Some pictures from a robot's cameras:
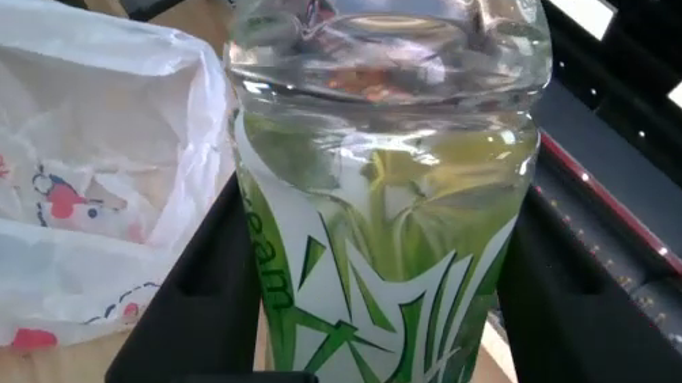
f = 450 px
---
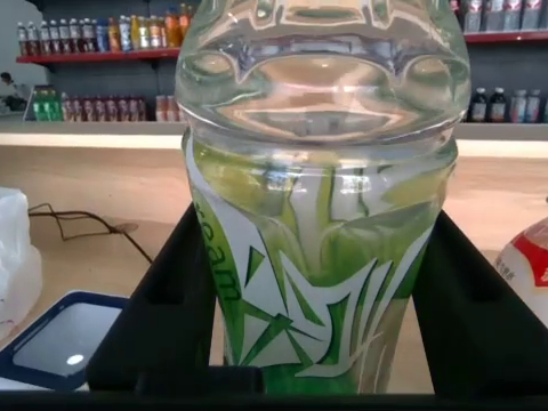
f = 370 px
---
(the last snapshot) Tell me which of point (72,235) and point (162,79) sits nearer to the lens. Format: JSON {"answer": "point (72,235)"}
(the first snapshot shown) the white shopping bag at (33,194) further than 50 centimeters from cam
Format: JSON {"answer": false}
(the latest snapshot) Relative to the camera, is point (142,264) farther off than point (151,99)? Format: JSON {"answer": false}
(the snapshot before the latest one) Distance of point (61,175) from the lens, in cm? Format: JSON {"answer_cm": 31.8}
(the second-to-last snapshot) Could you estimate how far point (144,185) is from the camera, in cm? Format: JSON {"answer_cm": 36.0}
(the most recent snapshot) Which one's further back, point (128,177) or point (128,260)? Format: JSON {"answer": "point (128,177)"}
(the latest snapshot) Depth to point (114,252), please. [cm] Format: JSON {"answer_cm": 54.7}
